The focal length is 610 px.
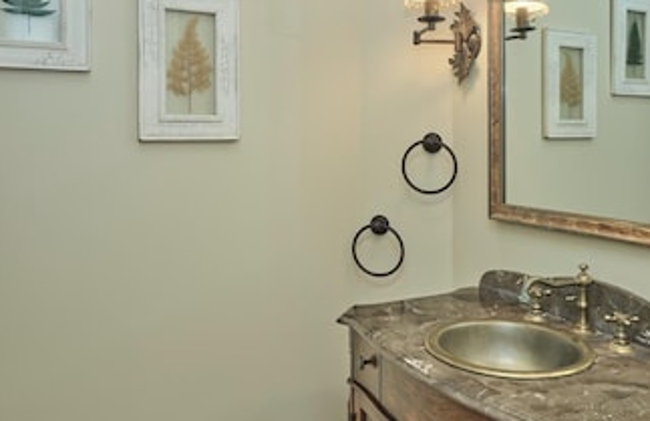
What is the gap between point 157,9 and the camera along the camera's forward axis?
176 cm

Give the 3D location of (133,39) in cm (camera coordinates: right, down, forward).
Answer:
(-53, -48, 174)

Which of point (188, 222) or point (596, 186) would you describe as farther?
point (188, 222)

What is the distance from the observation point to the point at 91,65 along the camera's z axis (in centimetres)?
169

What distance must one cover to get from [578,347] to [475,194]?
75 centimetres

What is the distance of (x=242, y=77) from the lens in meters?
1.90

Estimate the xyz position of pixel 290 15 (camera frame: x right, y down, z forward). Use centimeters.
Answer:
(-11, -62, 196)

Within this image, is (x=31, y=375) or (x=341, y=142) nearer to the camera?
(x=31, y=375)

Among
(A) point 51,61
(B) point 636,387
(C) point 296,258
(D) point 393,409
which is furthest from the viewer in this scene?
(C) point 296,258

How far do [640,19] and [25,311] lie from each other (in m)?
1.73

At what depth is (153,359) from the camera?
1812 millimetres

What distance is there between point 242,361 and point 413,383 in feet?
2.57

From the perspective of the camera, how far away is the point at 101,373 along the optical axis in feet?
5.74

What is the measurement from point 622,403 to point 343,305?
112 centimetres

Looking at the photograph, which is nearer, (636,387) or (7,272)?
(636,387)

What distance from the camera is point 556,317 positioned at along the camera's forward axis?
5.24 feet

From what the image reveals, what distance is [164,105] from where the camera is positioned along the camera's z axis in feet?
5.85

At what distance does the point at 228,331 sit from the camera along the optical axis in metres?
1.91

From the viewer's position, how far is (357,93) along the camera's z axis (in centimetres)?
206

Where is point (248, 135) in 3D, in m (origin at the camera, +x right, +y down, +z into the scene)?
(-0.23, -0.23, 1.91)

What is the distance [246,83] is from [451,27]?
0.71 m

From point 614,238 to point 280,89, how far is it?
42.7 inches

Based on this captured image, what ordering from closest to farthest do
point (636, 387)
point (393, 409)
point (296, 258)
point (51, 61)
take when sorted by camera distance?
point (636, 387), point (393, 409), point (51, 61), point (296, 258)
